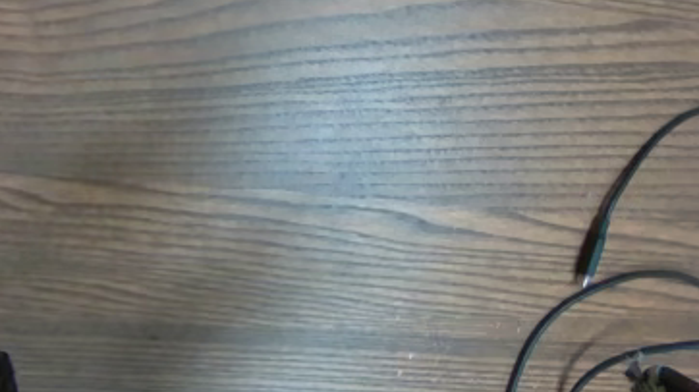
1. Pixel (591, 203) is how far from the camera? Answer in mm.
370 millimeters
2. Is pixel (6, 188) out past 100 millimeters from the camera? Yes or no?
yes
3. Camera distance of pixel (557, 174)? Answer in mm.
366 millimeters
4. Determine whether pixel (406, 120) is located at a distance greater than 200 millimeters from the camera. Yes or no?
yes
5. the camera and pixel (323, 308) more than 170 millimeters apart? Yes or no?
yes
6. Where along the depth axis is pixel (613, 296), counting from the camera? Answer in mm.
376 millimeters
